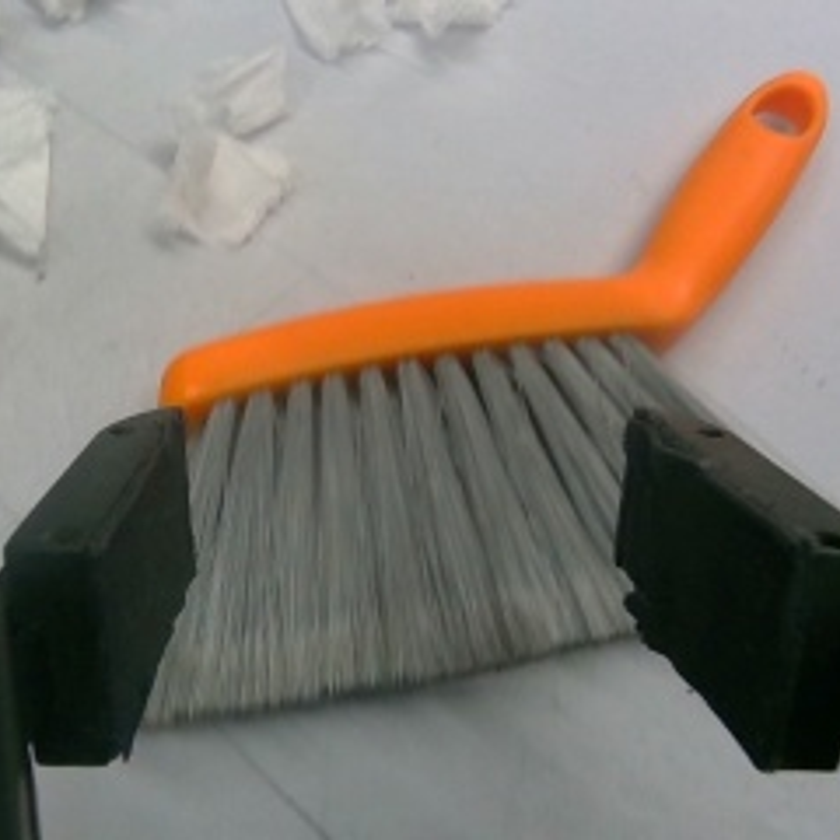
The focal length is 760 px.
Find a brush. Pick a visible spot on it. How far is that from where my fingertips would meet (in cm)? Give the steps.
Where the fingertips would meet: pixel (398, 463), depth: about 11.2 cm
Brush: pixel (407, 421), depth: about 15.6 cm
Forward = object depth - fingertip depth = 15.6 - 11.2 = 4.4 cm
Right of the fingertips: about 0.5 cm
Down from the fingertips: about -0.6 cm
Distance = sqrt(forward^2 + right^2 + down^2) = sqrt(4.4^2 + 0.5^2 + (-0.6)^2) = 4.5 cm
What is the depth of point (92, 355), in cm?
18.0
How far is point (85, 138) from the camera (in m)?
0.217
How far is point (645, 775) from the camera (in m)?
0.134
